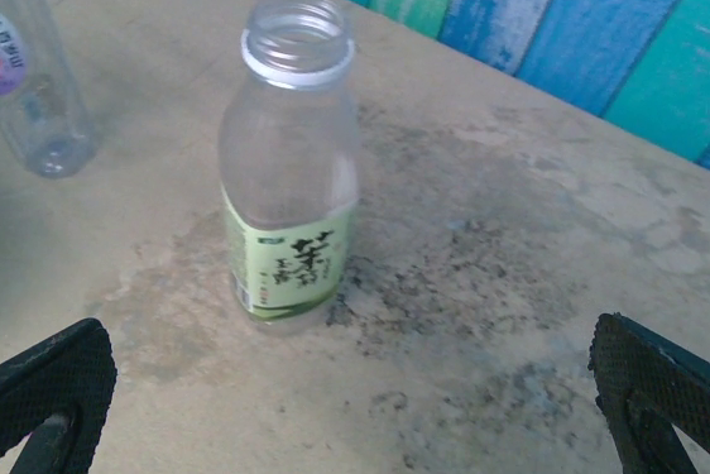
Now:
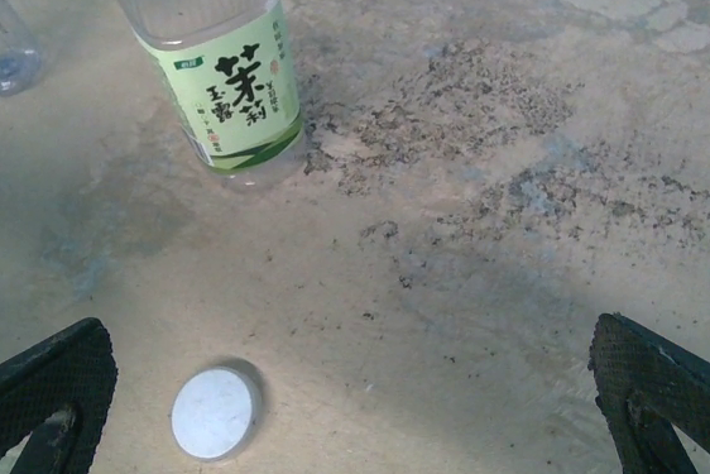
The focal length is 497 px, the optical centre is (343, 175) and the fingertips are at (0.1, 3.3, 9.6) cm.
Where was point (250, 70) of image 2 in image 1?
[318, 248]
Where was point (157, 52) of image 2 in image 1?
[247, 227]
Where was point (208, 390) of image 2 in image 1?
out of view
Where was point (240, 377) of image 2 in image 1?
out of view
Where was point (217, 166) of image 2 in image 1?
[256, 313]
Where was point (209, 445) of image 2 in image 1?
out of view
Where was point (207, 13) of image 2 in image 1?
[302, 207]
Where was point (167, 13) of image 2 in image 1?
[268, 203]
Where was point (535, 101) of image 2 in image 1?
[543, 294]
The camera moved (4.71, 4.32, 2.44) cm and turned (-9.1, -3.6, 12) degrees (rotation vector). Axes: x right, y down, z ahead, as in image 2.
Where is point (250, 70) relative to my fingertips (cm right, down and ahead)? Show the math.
In image 1: (318, 248)
Lens distortion: small
Without the rotation = (318, 248) rotated by (9.1, 3.6, -12) degrees = (357, 169)
Parallax in x = 357 - 250 = 107 px
Pixels from centre = 357 - 343 = 14 px
Depth = (focal length * move right - pixels from centre * move ahead) / parallax = (497 * 4.71 - 14 * 2.44) / 107 = (2340.87 - 34.16) / 107 = 2306.71 / 107 = 21.6 cm
Right of the camera = (x - centre x) * depth / focal length = (250 - 343) * 21.6 / 497 = -4.0 cm
Down from the camera = (y - centre y) * depth / focal length = (70 - 175) * 21.6 / 497 = -4.6 cm
Offset = (right, down, depth) - fingertips = (-4.0, -4.6, 21.6) - (0.1, 3.3, 9.6) = (-4.1, -7.9, 12.0) cm
Between the fingers? no
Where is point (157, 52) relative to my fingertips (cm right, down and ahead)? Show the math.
In image 1: (247, 227)
Lens distortion: small
Without the rotation = (247, 227) rotated by (9.1, 3.6, -12) degrees = (284, 164)
Parallax in x = 284 - 157 = 127 px
Pixels from centre = 284 - 343 = -59 px
Depth = (focal length * move right - pixels from centre * move ahead) / parallax = (497 * 4.71 - (-59) * 2.44) / 127 = (2340.87 - (-143.96)) / 127 = 2484.83 / 127 = 19.6 cm
Right of the camera = (x - centre x) * depth / focal length = (157 - 343) * 19.6 / 497 = -7.3 cm
Down from the camera = (y - centre y) * depth / focal length = (52 - 175) * 19.6 / 497 = -4.9 cm
Offset = (right, down, depth) - fingertips = (-7.3, -4.9, 19.6) - (0.1, 3.3, 9.6) = (-7.4, -8.2, 10.0) cm
Between the fingers? no
